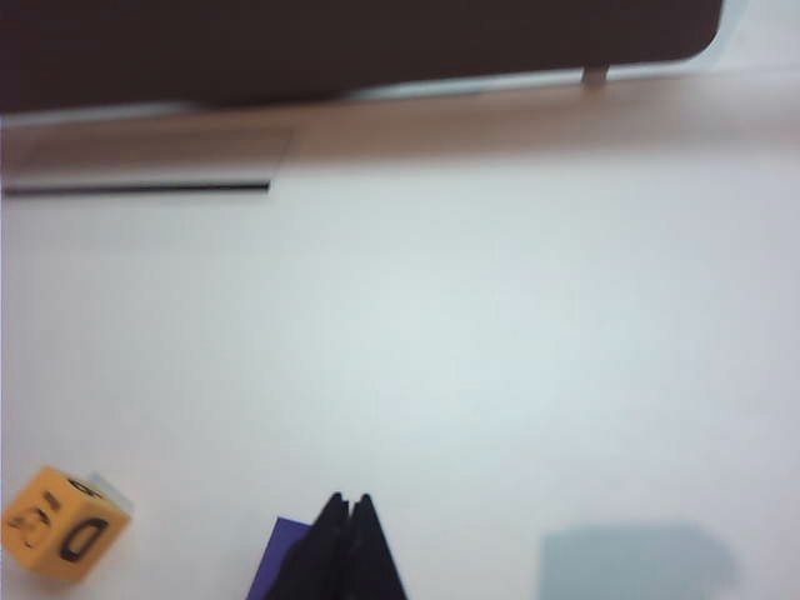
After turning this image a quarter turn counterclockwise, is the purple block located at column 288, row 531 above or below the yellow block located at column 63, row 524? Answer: above
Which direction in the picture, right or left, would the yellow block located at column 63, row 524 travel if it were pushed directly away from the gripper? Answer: left
